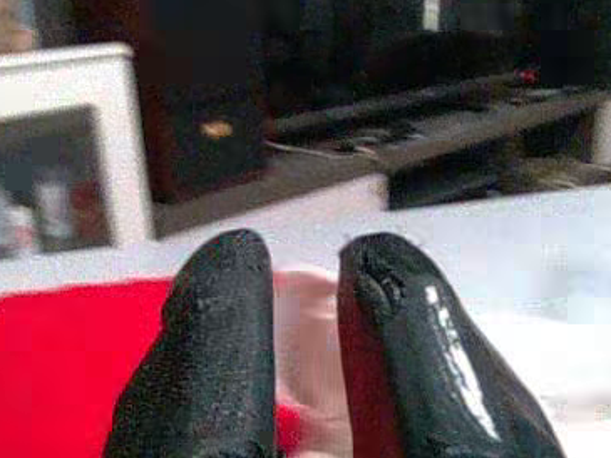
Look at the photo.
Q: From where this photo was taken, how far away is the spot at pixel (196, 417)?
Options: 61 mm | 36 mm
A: 61 mm
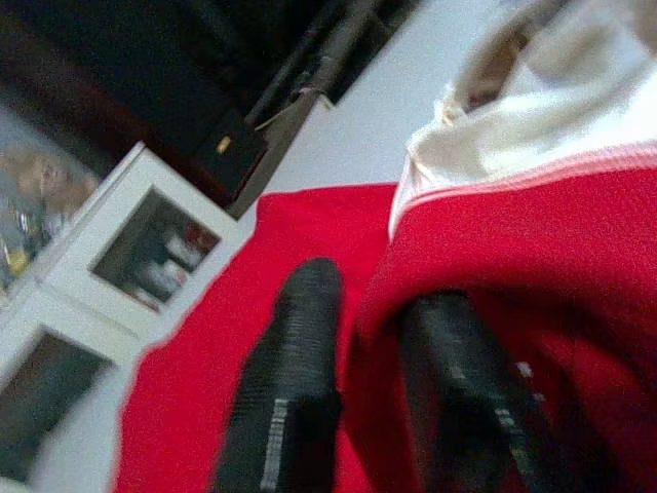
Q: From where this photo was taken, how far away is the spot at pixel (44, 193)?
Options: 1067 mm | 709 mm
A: 1067 mm
